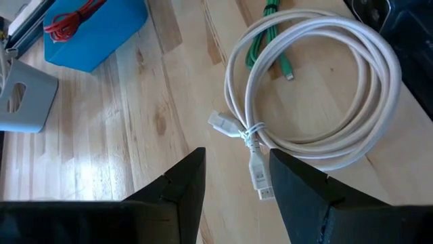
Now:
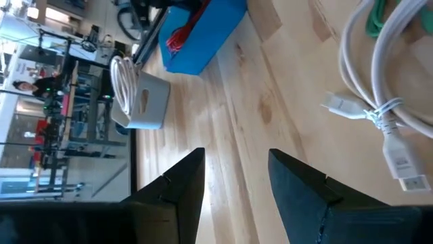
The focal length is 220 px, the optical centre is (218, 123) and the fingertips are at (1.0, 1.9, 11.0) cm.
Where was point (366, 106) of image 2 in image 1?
[241, 126]
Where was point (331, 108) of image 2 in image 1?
[215, 126]
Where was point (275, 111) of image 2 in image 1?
[169, 124]
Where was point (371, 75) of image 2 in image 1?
[245, 100]
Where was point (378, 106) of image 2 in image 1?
[248, 128]
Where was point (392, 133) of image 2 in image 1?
[255, 152]
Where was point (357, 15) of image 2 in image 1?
[239, 49]
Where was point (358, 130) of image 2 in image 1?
[233, 147]
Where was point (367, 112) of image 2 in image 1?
[241, 132]
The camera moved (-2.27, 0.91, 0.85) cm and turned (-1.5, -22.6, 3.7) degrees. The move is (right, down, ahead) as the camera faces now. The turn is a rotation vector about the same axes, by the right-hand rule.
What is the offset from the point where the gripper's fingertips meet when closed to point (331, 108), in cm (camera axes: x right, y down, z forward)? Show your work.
In image 1: (215, 126)
Lens distortion: small
With the camera's turn undone = (215, 126) rotated by (1.5, 22.6, -3.7) degrees = (306, 117)
Shift in x = 306 - 331 = -25 px
Pixels from centre = 306 - 218 = 88 px
Depth = (focal length · move right - pixels from centre · move ahead) / shift = (220 · (-2.27) - 88 · 0.85) / (-25) = (-499.4 - 74.8) / (-25) = -574.2 / (-25) = 23.0 cm
Right of the camera ≈ 12.0 cm
Down from the camera ≈ -1.6 cm
From the fingertips = (right, down, depth) - fingertips = (12.0, -1.6, 23.0) - (1.0, 1.9, 11.0) = (11.0, -3.5, 12.0) cm
Would the fingertips close on that exact spot? no
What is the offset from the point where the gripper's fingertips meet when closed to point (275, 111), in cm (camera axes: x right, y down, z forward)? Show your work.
In image 1: (169, 124)
Lens distortion: small
With the camera's turn undone = (169, 124) rotated by (1.5, 22.6, -3.7) degrees = (257, 118)
Shift in x = 257 - 275 = -18 px
Pixels from centre = 257 - 218 = 39 px
Depth = (focal length · move right - pixels from centre · move ahead) / shift = (220 · (-2.27) - 39 · 0.85) / (-18) = (-499.4 - 33.15) / (-18) = -532.55 / (-18) = 29.6 cm
Right of the camera ≈ 7.8 cm
Down from the camera ≈ -1.7 cm
From the fingertips = (right, down, depth) - fingertips = (7.8, -1.7, 29.6) - (1.0, 1.9, 11.0) = (6.8, -3.6, 18.6) cm
Would the fingertips close on that exact spot? no
